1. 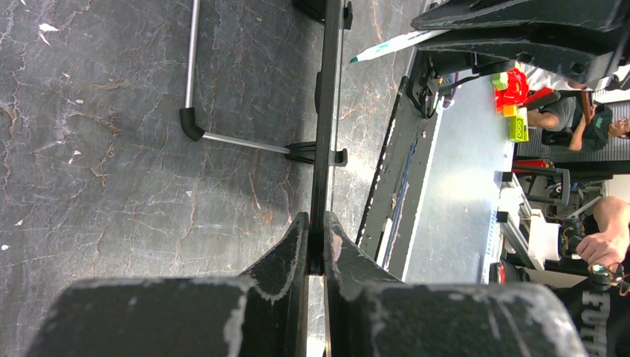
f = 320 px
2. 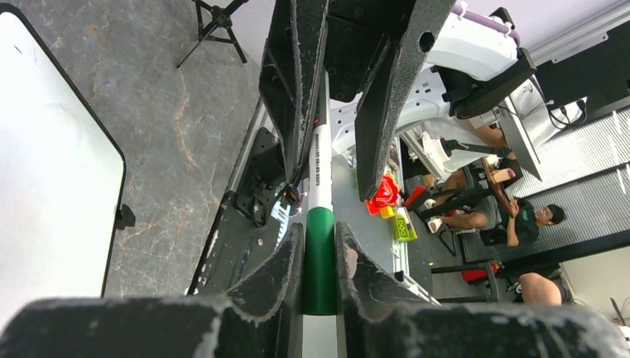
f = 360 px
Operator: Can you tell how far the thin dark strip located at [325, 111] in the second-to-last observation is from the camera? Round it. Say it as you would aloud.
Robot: Twelve centimetres.
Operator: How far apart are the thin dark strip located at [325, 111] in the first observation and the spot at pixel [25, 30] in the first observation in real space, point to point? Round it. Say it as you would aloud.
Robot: Nineteen centimetres.
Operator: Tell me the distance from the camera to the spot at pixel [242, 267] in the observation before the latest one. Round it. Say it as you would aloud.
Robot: Twenty-eight centimetres.
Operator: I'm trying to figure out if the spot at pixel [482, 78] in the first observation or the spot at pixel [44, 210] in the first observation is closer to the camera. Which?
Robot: The spot at pixel [44, 210] in the first observation.
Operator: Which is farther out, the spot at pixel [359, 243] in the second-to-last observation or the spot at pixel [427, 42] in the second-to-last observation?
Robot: The spot at pixel [359, 243] in the second-to-last observation.
